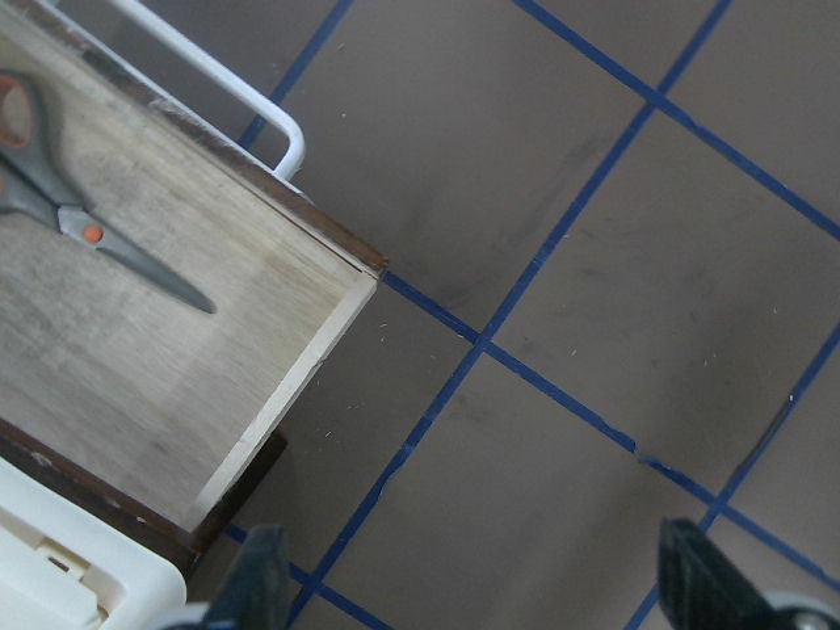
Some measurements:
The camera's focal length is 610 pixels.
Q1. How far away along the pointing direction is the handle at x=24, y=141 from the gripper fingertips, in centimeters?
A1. ~20.4 cm.

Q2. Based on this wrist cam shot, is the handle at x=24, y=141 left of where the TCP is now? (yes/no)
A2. Yes.

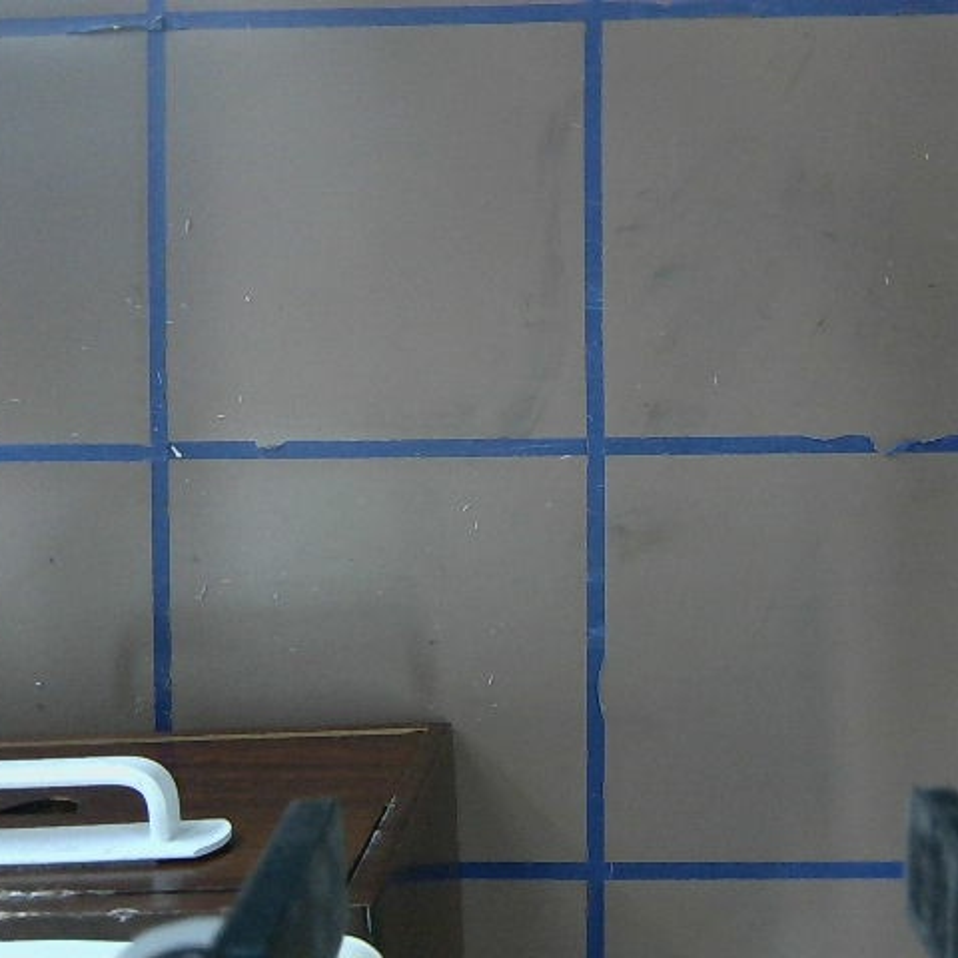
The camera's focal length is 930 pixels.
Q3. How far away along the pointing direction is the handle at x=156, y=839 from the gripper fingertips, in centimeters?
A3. ~20.9 cm.

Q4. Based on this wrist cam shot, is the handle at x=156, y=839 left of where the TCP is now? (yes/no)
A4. Yes.

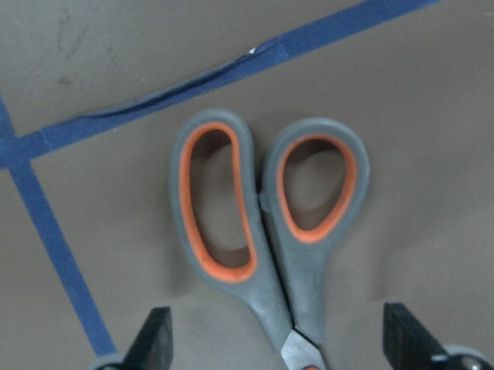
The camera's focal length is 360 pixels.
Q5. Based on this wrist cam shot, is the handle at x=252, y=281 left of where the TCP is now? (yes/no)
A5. Yes.

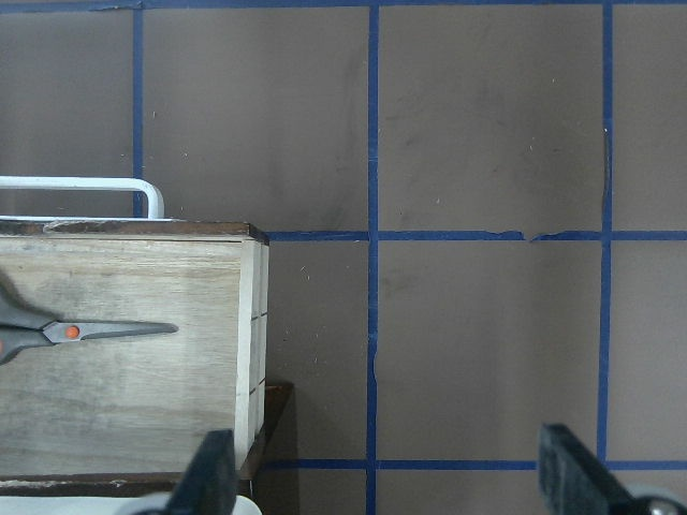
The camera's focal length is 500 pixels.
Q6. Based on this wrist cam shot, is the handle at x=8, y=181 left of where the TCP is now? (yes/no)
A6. Yes.

